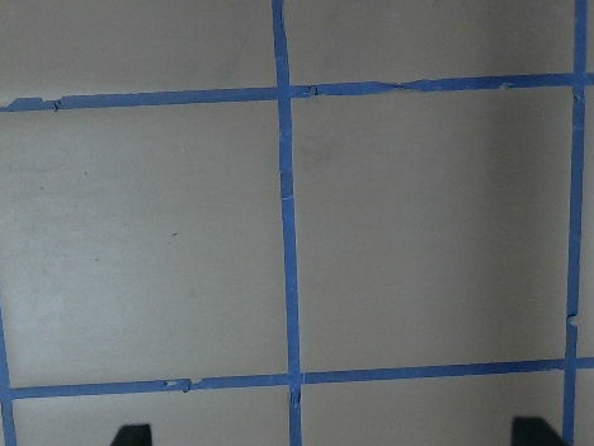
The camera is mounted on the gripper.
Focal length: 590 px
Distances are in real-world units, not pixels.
The straight-line distance between the spot at (512, 379) and the spot at (67, 323) is 384mm.
The spot at (532, 249) sits 498mm from the camera.
Relative to the camera, the spot at (67, 323) sits at a depth of 491mm.
The spot at (125, 334) is at a depth of 494mm.
In camera coordinates, the spot at (154, 253) has a depth of 485mm.
The picture puts the spot at (23, 223) at a depth of 476mm.
